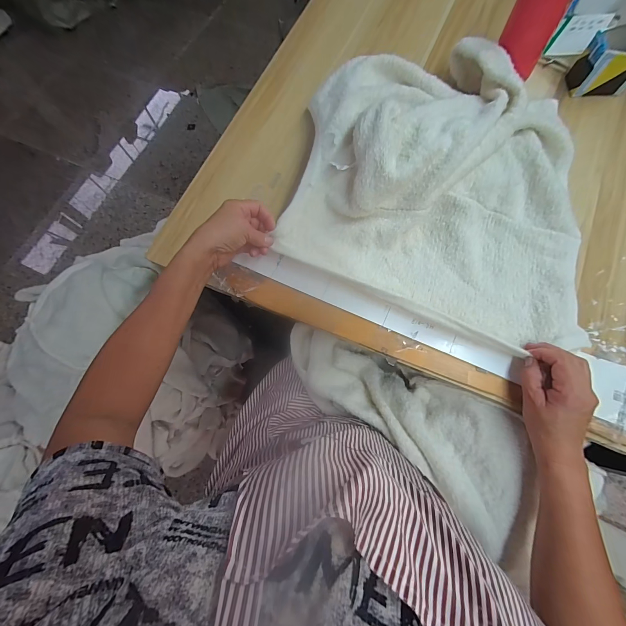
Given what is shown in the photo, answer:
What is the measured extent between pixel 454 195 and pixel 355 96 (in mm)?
219

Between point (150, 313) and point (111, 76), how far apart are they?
2.022 metres

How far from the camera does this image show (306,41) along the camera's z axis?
23.20 inches

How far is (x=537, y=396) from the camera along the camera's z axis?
0.355 metres

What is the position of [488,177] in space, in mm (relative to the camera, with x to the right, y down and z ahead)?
(262, -203, 445)

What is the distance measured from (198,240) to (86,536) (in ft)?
0.936

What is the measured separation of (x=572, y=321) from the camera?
400mm

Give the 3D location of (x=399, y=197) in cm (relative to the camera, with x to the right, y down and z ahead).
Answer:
(12.7, -17.0, 43.8)

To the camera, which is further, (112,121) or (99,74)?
(99,74)

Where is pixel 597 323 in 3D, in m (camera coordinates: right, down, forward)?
(0.397, 0.015, 0.414)

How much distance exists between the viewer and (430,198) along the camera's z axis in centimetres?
42.8

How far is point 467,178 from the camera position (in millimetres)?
444

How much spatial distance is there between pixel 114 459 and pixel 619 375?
1.901 ft

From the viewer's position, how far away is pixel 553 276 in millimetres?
428

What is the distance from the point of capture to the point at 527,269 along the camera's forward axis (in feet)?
1.447

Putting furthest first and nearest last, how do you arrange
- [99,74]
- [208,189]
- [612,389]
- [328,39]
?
1. [99,74]
2. [328,39]
3. [208,189]
4. [612,389]

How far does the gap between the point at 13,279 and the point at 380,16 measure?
1.659 m

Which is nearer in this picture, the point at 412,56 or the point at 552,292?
the point at 552,292

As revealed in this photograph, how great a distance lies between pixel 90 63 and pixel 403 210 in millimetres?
2146

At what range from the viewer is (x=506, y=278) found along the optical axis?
1.440ft

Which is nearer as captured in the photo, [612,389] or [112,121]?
[612,389]

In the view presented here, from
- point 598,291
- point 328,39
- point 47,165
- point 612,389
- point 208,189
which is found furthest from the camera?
point 47,165

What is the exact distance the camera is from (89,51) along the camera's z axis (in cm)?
160.5
